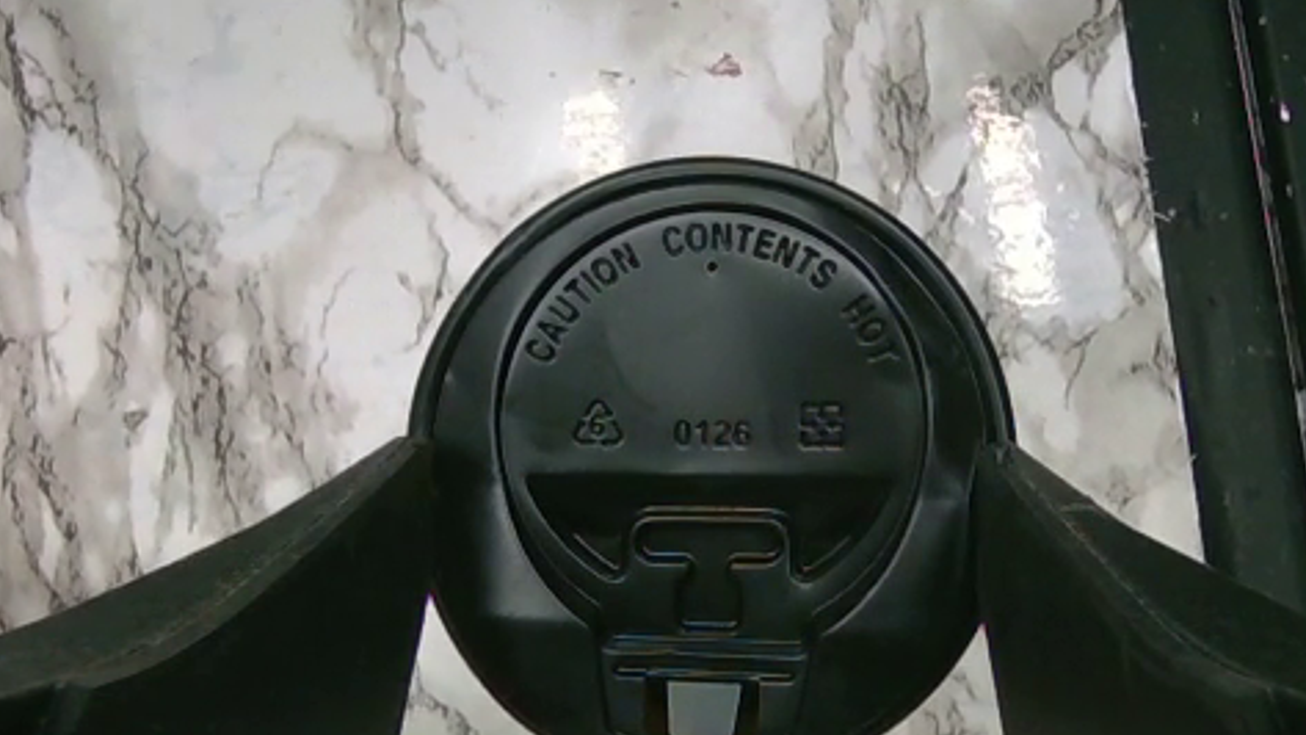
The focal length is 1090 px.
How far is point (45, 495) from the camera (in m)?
0.284
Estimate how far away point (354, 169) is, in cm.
29.3
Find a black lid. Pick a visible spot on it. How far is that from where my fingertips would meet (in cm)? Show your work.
Where the fingertips would meet: at (706, 473), depth ≈ 14.9 cm
Black lid: at (710, 390), depth ≈ 14.7 cm
Forward = object depth - fingertip depth = 14.7 - 14.9 = -0.2 cm
Right of the fingertips ≈ 0.1 cm
Down from the fingertips ≈ -1.1 cm
Straight-line distance = √(forward² + right² + down²) = √((-0.2)² + 0.1² + (-1.1)²) = 1.1 cm
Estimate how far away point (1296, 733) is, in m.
0.061
